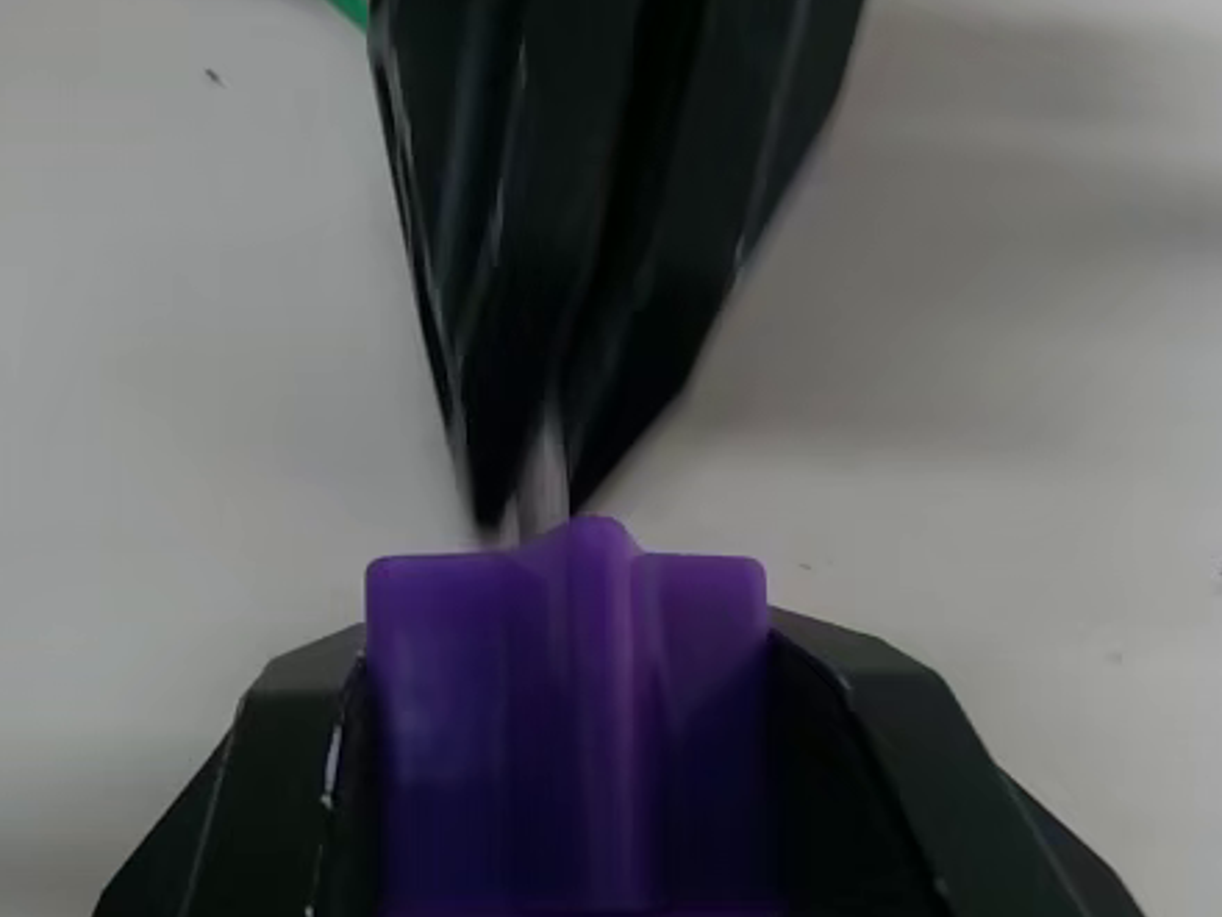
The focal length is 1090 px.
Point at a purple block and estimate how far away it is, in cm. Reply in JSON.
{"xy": [570, 682], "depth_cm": 7.9}
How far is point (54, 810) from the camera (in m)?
0.099
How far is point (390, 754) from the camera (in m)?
0.083
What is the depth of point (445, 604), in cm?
8.5
